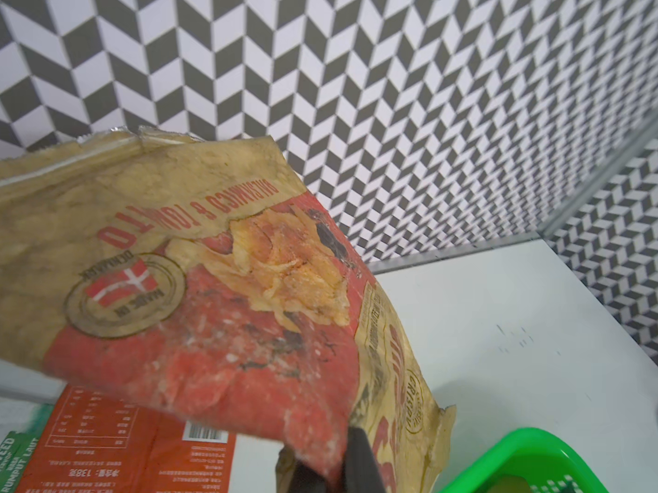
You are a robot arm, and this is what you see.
Out of the surface at (105, 347) and the surface at (322, 329), closest to the camera is the surface at (105, 347).
Out of the surface at (254, 79) and the surface at (209, 181), closest to the camera is the surface at (209, 181).
Out of the surface at (143, 371) and the surface at (632, 151), closest to the camera is the surface at (143, 371).
Measured from the camera, the surface at (102, 54) is 0.223 m away.
Measured point to point, the surface at (254, 79) and the surface at (632, 151) are 0.761 m apart.
